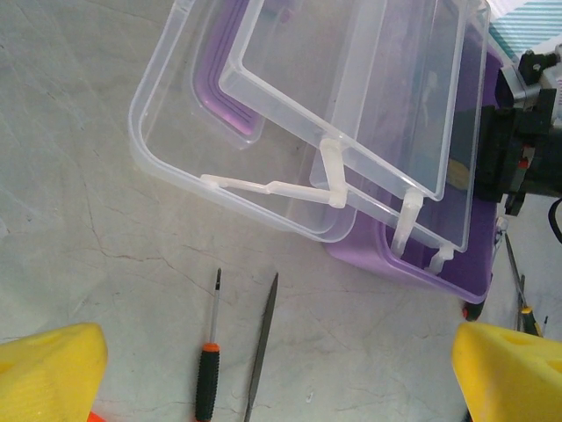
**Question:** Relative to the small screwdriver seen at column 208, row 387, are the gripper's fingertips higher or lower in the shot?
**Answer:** higher

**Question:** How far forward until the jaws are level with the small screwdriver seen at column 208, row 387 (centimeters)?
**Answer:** 8.1 centimeters

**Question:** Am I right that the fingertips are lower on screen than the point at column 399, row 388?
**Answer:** no

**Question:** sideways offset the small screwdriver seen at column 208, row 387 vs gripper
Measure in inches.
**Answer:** 1.7 inches to the left

